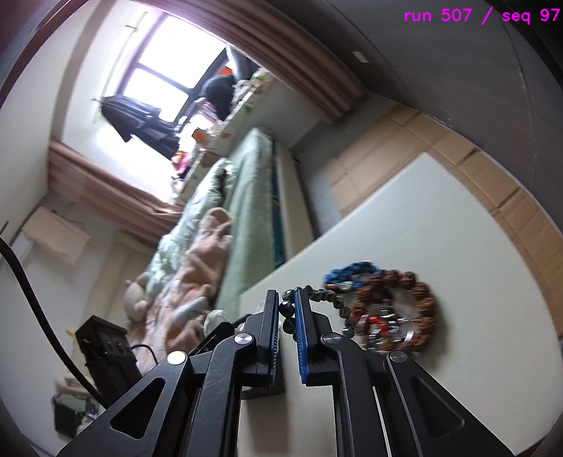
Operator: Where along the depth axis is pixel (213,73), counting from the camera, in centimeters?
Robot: around 185.5 centimetres
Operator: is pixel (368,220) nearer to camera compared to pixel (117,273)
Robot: yes
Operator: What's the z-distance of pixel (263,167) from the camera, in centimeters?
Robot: around 102.4 centimetres
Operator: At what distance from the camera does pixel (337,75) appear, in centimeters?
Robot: around 116.1 centimetres
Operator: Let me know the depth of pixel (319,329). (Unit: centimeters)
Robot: around 8.9 centimetres
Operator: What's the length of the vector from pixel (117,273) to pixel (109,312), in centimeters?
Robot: around 48.6 centimetres
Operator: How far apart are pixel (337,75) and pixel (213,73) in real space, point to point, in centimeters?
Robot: around 158.7 centimetres
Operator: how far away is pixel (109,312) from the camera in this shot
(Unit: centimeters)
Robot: around 156.7 centimetres
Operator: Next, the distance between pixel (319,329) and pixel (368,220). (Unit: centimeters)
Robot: around 22.8 centimetres
